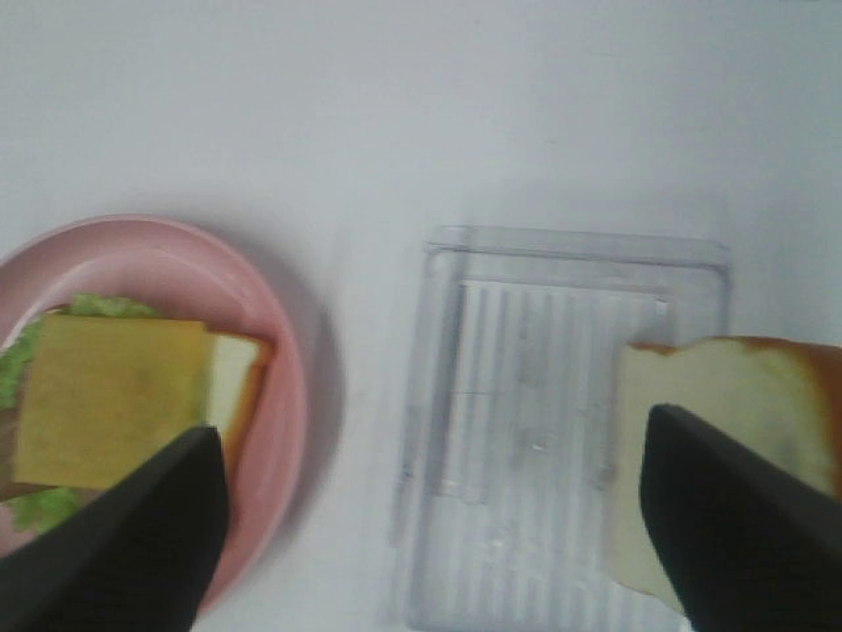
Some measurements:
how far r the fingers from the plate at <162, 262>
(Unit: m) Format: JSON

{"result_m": 0.271}

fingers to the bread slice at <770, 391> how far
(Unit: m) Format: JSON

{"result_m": 0.144}

